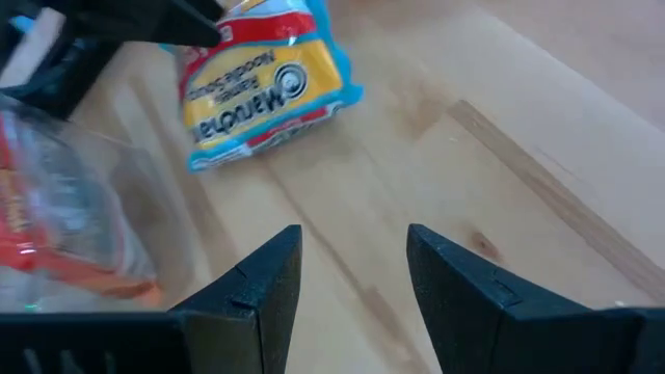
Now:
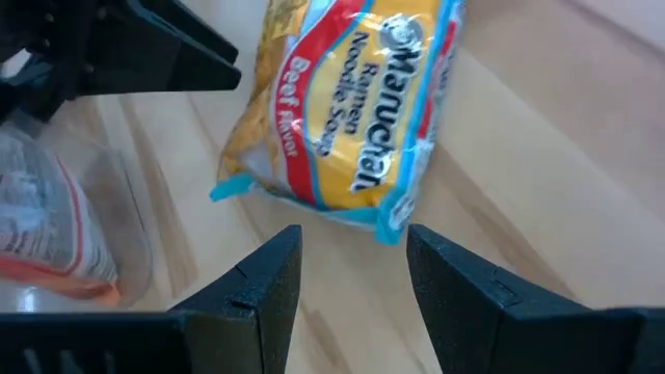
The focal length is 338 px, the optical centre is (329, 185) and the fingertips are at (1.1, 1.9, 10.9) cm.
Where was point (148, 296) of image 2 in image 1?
[189, 290]
